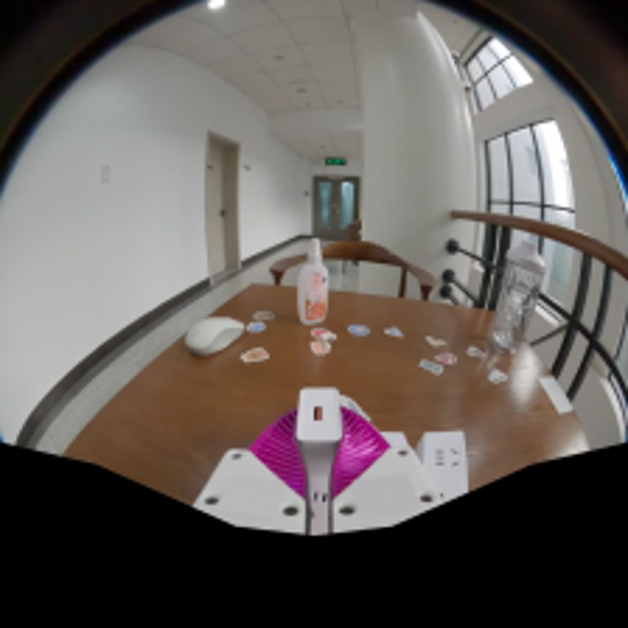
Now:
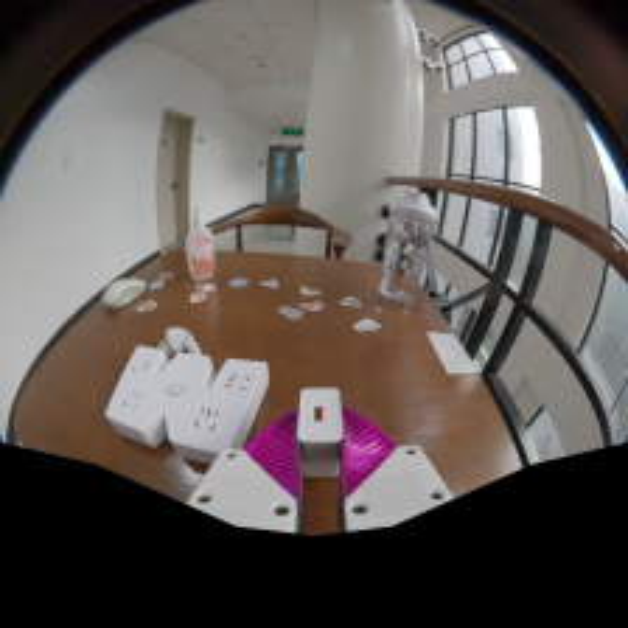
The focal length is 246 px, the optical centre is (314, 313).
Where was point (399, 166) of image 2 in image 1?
[459, 199]
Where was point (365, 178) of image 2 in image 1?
[430, 211]
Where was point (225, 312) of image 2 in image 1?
[364, 368]
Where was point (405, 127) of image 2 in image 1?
[461, 158]
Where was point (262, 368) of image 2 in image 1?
[461, 438]
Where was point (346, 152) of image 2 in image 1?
[410, 185]
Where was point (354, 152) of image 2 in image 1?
[418, 185]
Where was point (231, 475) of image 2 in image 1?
on the gripper
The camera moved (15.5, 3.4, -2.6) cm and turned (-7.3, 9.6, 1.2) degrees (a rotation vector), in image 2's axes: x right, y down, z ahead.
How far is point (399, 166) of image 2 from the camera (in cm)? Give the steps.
Same point in image 1: (459, 199)
Lens distortion: too large to triangulate
Estimated depth ~ 124.8 cm
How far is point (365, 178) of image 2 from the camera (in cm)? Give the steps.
Same point in image 1: (430, 211)
Lens distortion: too large to triangulate
Estimated depth ~ 126.7 cm
